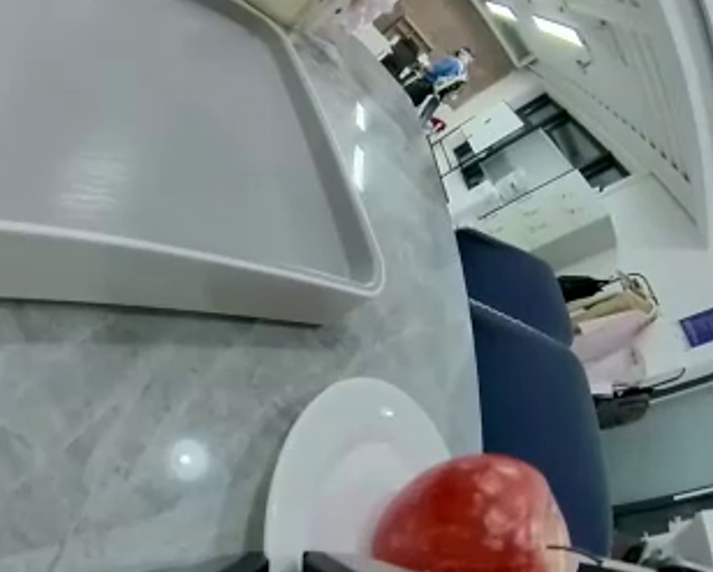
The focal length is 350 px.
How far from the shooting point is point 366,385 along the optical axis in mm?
151

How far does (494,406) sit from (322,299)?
1.016ft

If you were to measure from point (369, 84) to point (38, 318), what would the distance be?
0.630m

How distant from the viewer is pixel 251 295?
123 millimetres

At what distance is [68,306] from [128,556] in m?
0.079

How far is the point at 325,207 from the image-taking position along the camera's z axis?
0.205 m

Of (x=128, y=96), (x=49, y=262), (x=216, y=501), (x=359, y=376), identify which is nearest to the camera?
(x=49, y=262)

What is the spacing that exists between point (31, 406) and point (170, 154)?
115mm

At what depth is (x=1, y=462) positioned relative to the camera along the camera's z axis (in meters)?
0.051

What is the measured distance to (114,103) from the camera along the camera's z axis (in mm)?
126

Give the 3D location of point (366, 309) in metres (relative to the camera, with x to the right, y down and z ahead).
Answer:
(0.007, 0.014, 0.221)

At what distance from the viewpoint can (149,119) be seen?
0.138 meters

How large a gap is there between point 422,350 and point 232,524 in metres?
0.191

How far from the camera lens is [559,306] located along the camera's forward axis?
710 mm

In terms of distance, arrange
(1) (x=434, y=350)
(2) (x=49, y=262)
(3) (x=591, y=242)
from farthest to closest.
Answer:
(3) (x=591, y=242), (1) (x=434, y=350), (2) (x=49, y=262)

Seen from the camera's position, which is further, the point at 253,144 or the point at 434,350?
the point at 434,350

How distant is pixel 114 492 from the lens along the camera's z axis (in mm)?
70

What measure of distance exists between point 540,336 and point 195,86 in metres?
0.448

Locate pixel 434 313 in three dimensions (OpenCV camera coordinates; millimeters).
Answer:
(67, 23, 310)

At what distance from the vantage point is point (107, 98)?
0.408 feet

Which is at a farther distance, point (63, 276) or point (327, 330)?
point (327, 330)

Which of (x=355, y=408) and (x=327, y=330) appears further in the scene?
(x=327, y=330)

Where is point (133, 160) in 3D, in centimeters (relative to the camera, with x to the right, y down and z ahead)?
(-8.3, -5.4, 12.1)
